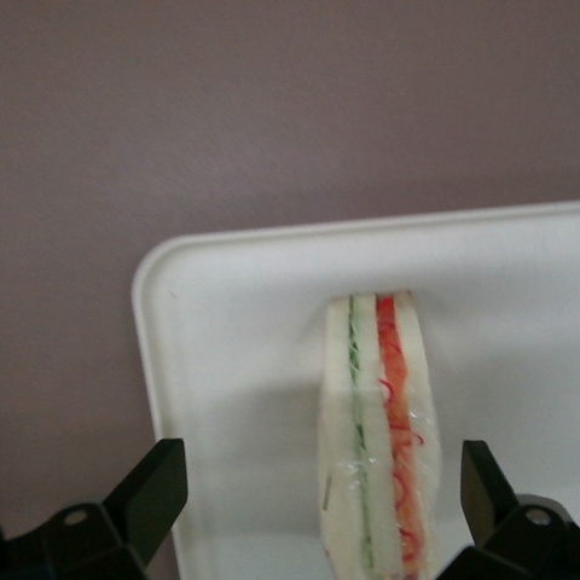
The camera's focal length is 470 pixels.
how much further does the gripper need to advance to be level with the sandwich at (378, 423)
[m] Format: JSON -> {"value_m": 0.056}
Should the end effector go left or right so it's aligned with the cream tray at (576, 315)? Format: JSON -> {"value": "right"}
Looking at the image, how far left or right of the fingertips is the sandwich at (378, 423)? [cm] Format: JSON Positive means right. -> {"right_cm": 2.0}
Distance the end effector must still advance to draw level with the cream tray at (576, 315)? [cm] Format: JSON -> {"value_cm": 12.4}
